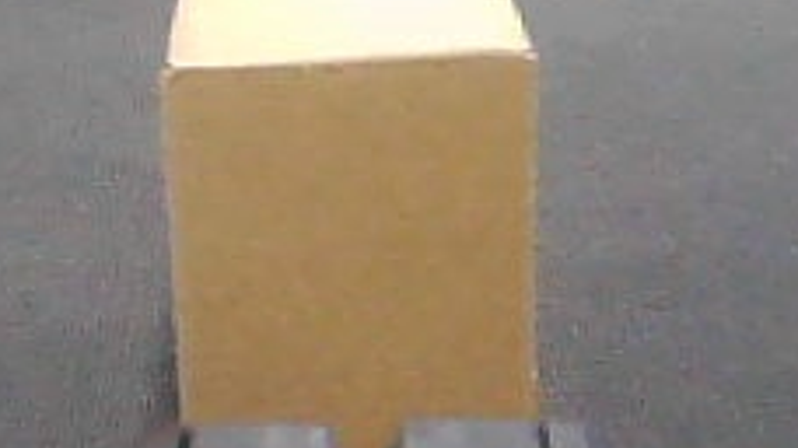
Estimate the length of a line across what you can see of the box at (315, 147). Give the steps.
Actual size ≈ 5.5 cm
Endpoints: (166, 149), (534, 145)
Size in the image = √((534 - 166)² + (149 - 145)²) = 368 px
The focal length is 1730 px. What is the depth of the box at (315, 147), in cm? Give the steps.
Distance from the camera = focal length · actual size / size in the image = 1730 · 5.5 / 368 = 25.9 cm
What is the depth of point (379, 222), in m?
0.274
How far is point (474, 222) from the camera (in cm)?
27.1
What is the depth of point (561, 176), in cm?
58.6
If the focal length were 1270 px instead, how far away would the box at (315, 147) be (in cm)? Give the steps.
Distance from the camera = focal length · actual size / size in the image = 1270 · 5.5 / 368 = 19.0 cm
